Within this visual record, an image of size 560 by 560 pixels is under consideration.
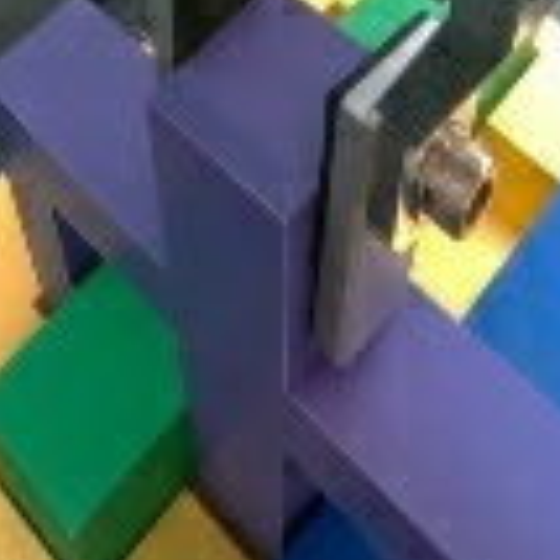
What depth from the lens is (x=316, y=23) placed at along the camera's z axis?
143 mm

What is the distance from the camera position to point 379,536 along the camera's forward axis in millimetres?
147

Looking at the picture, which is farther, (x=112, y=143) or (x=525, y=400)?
(x=112, y=143)

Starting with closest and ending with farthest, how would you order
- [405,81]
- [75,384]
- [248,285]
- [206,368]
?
[405,81] < [248,285] < [206,368] < [75,384]

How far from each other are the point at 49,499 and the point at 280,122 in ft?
0.28

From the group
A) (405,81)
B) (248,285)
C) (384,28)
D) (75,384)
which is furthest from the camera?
(384,28)

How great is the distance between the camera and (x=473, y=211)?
12.0 cm

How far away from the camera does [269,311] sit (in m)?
0.14

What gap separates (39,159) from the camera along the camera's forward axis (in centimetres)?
18.1

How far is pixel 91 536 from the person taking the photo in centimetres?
17.6

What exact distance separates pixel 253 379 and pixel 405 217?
4.4cm

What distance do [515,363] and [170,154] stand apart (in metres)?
0.10

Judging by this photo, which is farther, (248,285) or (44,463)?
(44,463)

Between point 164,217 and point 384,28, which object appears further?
point 384,28

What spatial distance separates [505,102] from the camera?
0.908ft

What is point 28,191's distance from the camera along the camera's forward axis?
0.643 ft

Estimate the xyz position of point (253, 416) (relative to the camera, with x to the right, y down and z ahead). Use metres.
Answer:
(-0.005, 0.020, 0.161)

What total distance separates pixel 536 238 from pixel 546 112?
0.234ft

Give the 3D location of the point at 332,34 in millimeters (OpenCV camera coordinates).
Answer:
(9, -31, 142)

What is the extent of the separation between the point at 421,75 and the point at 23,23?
0.27 meters

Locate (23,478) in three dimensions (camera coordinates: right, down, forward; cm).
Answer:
(-5.8, 3.3, 17.8)

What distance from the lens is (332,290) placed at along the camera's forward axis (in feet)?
0.43
